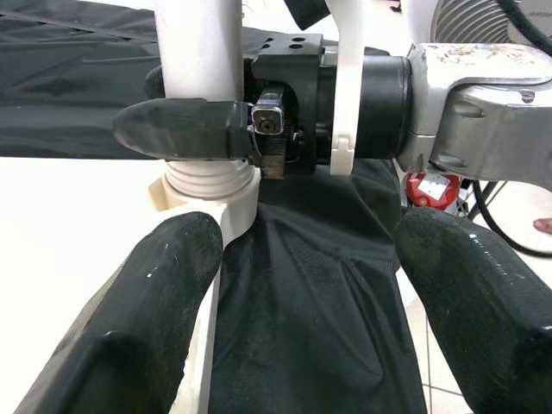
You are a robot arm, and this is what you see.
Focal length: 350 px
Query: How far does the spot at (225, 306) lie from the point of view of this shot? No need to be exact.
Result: The camera is 0.17 m from the spot at (225, 306).
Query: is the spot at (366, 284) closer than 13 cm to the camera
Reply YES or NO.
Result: NO
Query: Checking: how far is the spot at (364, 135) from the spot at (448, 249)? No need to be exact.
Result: Looks like 0.08 m.
